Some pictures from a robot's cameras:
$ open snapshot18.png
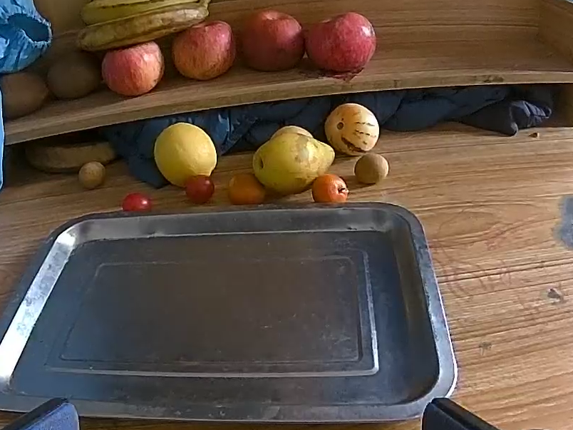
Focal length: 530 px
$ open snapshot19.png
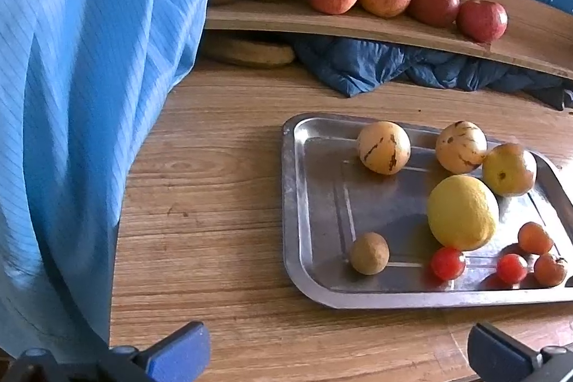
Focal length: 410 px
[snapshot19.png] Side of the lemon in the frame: right.
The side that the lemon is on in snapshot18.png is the left.
